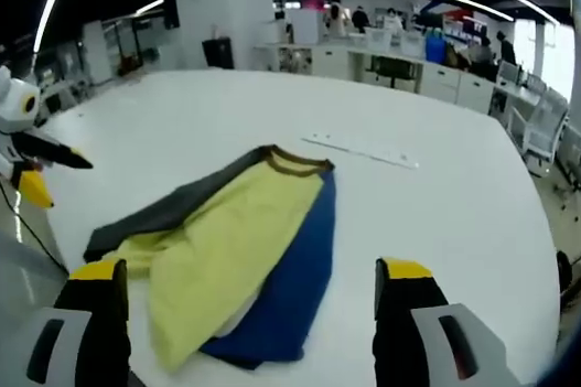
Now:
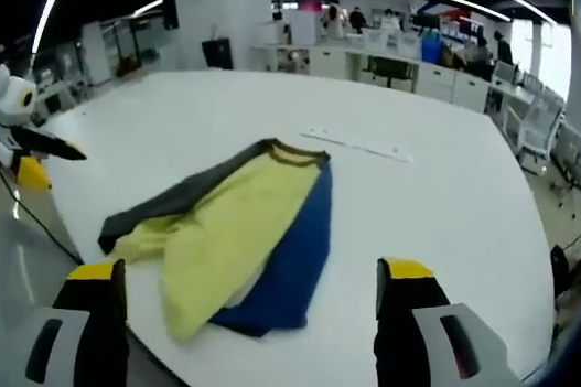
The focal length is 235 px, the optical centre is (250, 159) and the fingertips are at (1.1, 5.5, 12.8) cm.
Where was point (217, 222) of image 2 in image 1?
[209, 239]
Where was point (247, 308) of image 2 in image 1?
[240, 337]
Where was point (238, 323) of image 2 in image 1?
[230, 355]
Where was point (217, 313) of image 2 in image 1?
[208, 342]
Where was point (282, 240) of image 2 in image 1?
[281, 261]
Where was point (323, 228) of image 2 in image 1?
[326, 247]
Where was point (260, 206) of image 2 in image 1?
[257, 221]
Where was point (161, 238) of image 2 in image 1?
[149, 256]
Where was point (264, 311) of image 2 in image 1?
[258, 341]
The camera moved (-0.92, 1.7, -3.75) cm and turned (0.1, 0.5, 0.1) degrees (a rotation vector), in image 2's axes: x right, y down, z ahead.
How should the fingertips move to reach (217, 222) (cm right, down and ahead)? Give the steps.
Match in image 1: (209, 239)
Lens distortion: too large to triangulate
Estimated depth ≈ 36.1 cm
Right of the camera ≈ -5.2 cm
Down from the camera ≈ 10.0 cm
From the fingertips = (right, down, depth) - fingertips = (-5.2, 10.0, 36.1) - (1.1, 5.5, 12.8) = (-6.3, 4.5, 23.3) cm
If I closed now, would that point be between the fingertips? no
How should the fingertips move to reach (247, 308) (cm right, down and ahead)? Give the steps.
Match in image 1: (240, 337)
Lens distortion: too large to triangulate
Estimated depth ≈ 23.5 cm
Right of the camera ≈ -0.3 cm
Down from the camera ≈ 17.4 cm
From the fingertips = (right, down, depth) - fingertips = (-0.3, 17.4, 23.5) - (1.1, 5.5, 12.8) = (-1.4, 11.9, 10.7) cm
If I closed now, would that point be between the fingertips? no
